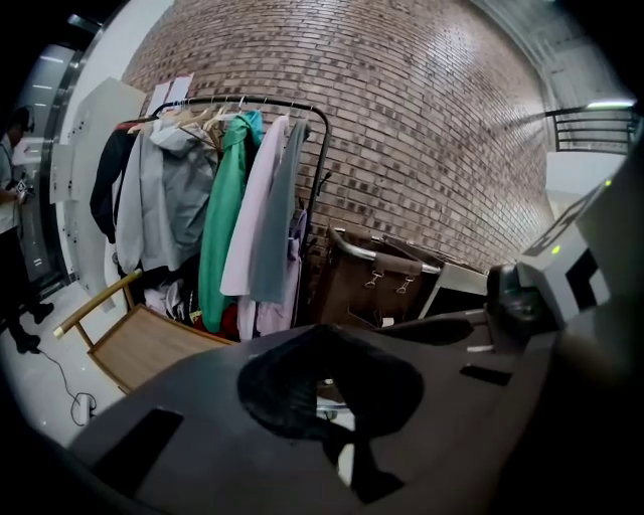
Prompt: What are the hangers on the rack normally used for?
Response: They hold clothes up so they can be stored without creasing.

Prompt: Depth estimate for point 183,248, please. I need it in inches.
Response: roughly 23.7 inches

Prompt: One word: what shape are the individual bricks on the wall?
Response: Rectangular

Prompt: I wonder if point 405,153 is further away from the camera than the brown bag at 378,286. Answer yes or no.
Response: yes

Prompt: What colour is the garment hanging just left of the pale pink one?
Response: Green

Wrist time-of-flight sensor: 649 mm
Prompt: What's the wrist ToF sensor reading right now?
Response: 649 mm

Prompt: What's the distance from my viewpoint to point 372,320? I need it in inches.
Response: roughly 16.4 inches

